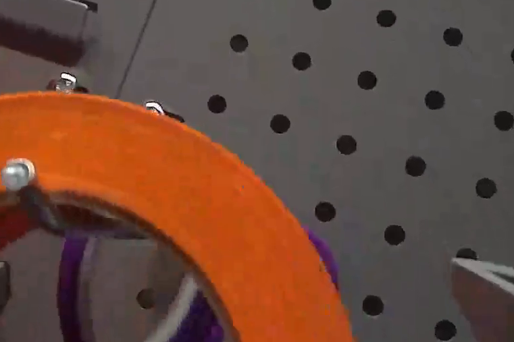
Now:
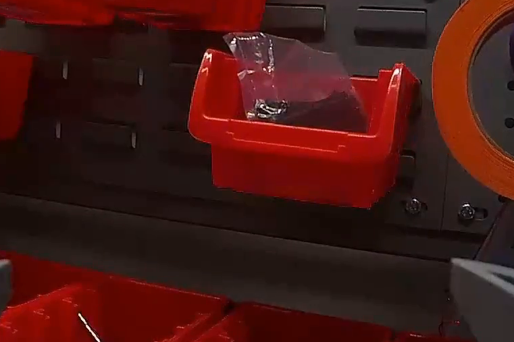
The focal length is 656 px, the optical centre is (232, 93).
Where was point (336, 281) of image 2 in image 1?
out of view
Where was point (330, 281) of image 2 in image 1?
out of view
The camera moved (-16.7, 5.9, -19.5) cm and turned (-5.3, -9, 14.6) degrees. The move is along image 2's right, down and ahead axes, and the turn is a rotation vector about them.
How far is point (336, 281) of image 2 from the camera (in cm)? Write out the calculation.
Match in image 1: out of view, so can't triangulate
Depth ≈ 46.9 cm
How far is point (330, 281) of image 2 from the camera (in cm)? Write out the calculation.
Match in image 1: out of view, so can't triangulate
Depth ≈ 47.1 cm
